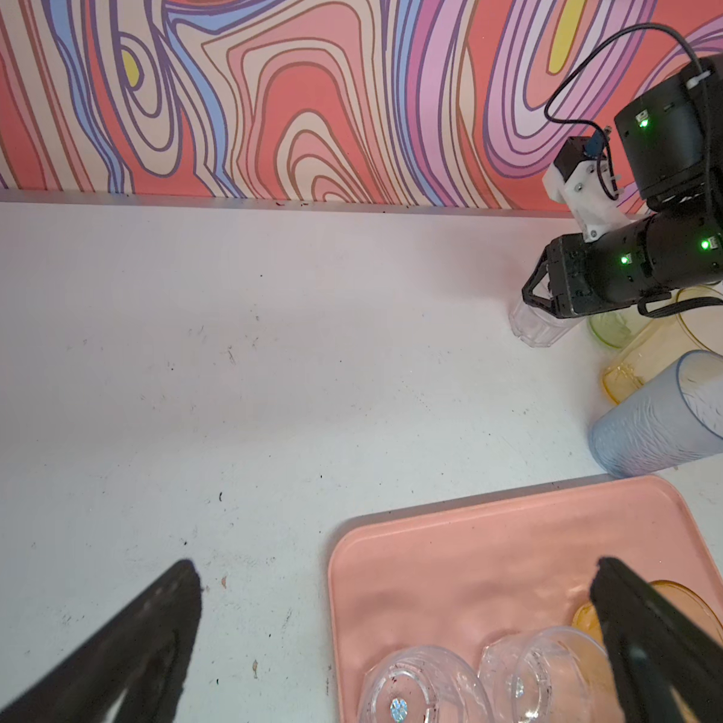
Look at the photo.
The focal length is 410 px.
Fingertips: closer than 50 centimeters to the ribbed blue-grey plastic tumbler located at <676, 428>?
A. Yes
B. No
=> A
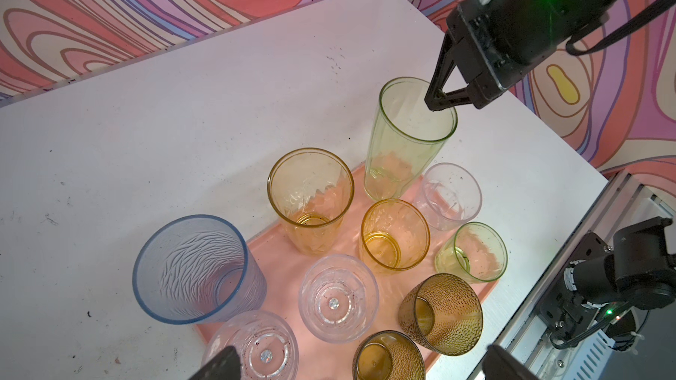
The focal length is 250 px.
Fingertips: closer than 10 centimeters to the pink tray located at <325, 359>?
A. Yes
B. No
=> B
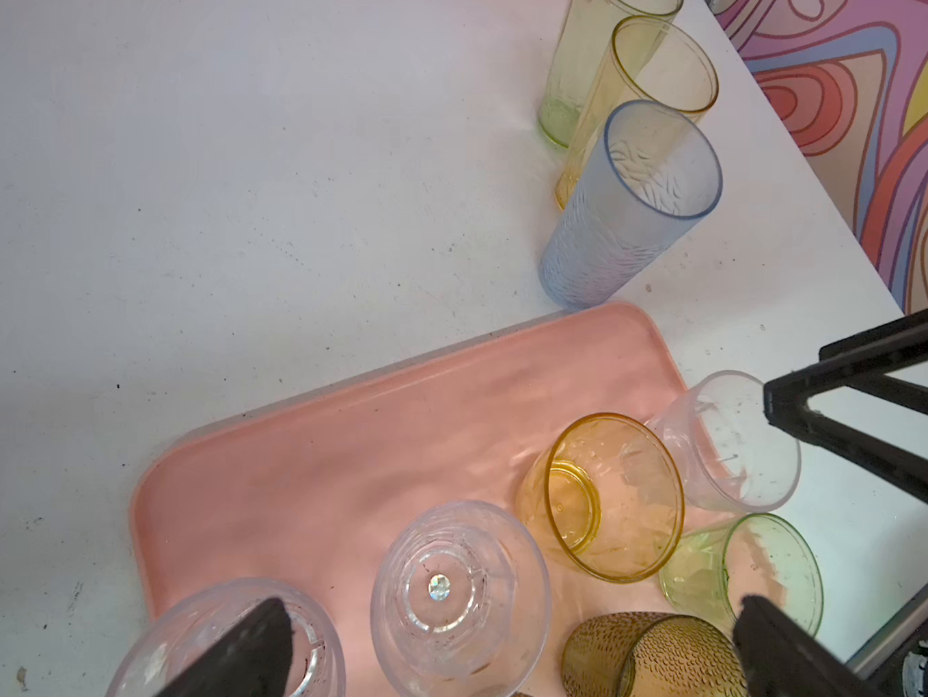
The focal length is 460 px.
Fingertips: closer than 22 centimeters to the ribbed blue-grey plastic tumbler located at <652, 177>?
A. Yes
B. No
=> B
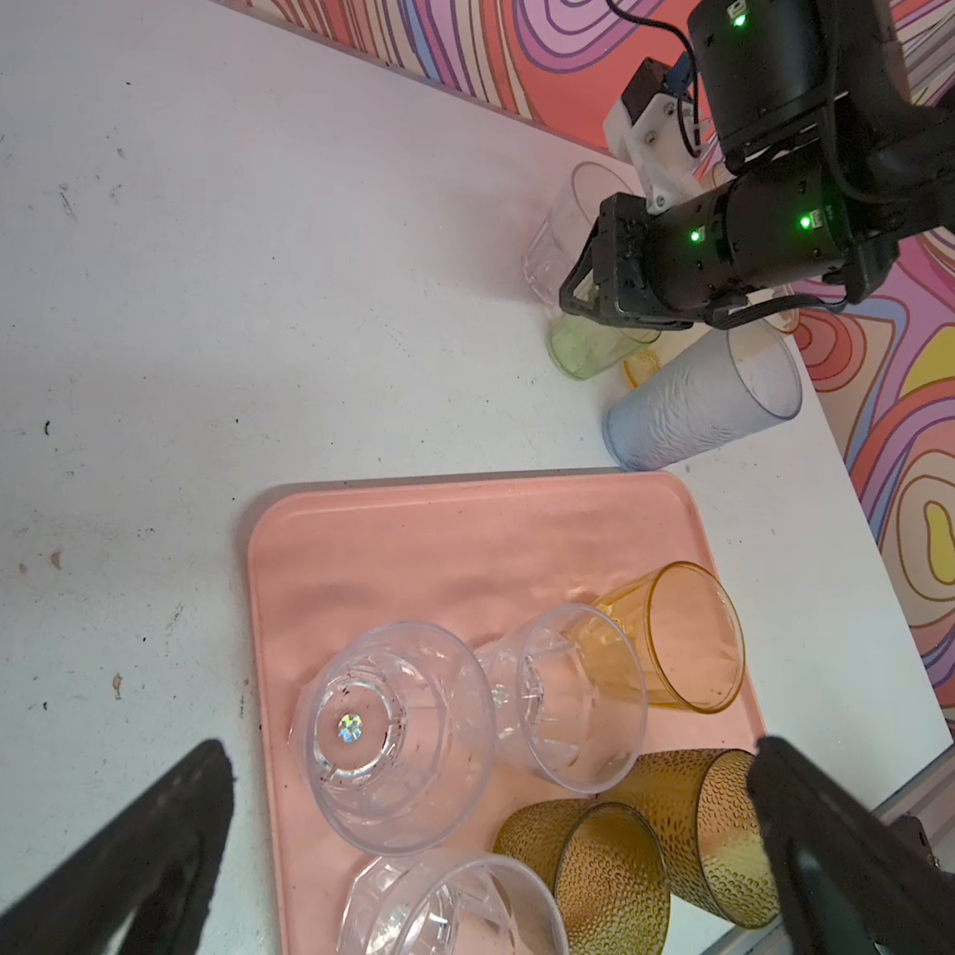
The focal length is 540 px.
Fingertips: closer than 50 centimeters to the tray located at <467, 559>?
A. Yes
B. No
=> A
